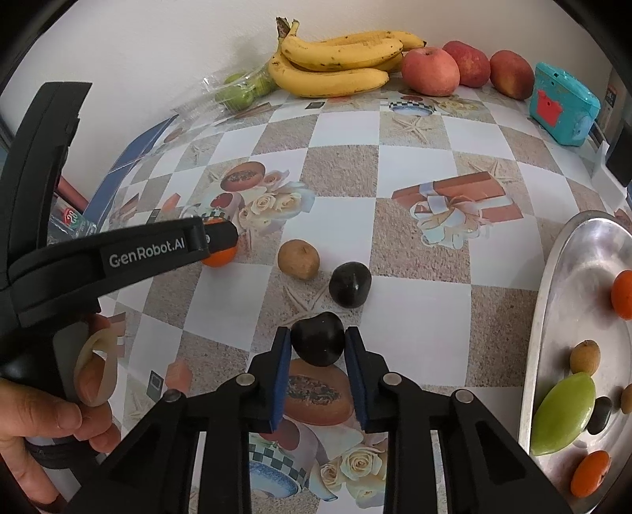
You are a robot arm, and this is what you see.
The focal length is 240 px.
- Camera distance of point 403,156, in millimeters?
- 181 mm.
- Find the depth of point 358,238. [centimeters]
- 16.3 cm.
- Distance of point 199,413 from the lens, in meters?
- 0.063 m.
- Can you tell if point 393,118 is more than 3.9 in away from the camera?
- Yes.
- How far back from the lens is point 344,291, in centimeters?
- 13.1 cm.
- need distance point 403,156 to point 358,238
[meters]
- 0.090 m.
